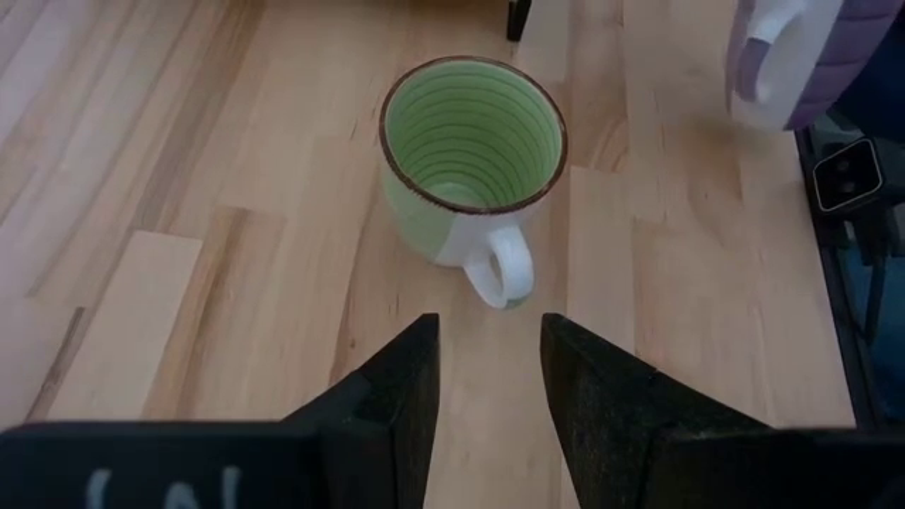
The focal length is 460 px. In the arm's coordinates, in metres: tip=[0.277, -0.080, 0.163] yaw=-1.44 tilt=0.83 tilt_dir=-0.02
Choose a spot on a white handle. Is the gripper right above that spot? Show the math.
White handle: pixel (504, 294)
Spot straight below the gripper: (427, 426)
Offset right in the image ≈ 0.028 m
Offset up in the image ≈ 0.051 m
Image right, in the arm's axes = (cos(yaw), sin(yaw)) = (cos(-1.44), sin(-1.44)) = (0.130, -0.991)
Image up, in the arm's axes = (-sin(yaw), cos(yaw)) = (0.991, 0.130)
Move = offset right × image right + offset up × image up = 0.028 × (0.130, -0.991) + 0.051 × (0.991, 0.130) = (0.054, -0.021) m
Goal = tip + move = (0.277, -0.080) + (0.054, -0.021) = (0.331, -0.101) m
Distance to move = √(0.054² + (-0.021)²) = 0.058 m
Lined up (within 0.02 m)? 0.058 ≥ 0.02, so no
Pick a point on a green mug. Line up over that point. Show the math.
Green mug: pixel (473, 126)
Spot straight below the gripper: (427, 426)
Offset right in the image ≈ 0.013 m
Offset up in the image ≈ 0.146 m
Image right, in the arm's axes = (cos(yaw), sin(yaw)) = (cos(-1.44), sin(-1.44)) = (0.130, -0.991)
Image up, in the arm's axes = (-sin(yaw), cos(yaw)) = (0.991, 0.130)
Move = offset right × image right + offset up × image up = 0.013 × (0.130, -0.991) + 0.146 × (0.991, 0.130) = (0.146, 0.006) m
Goal = tip + move = (0.277, -0.080) + (0.146, 0.006) = (0.423, -0.074) m
Distance to move = √(0.146² + 0.006²) = 0.146 m
Lined up before the move (within 0.02 m)? 0.146 ≥ 0.02, so no
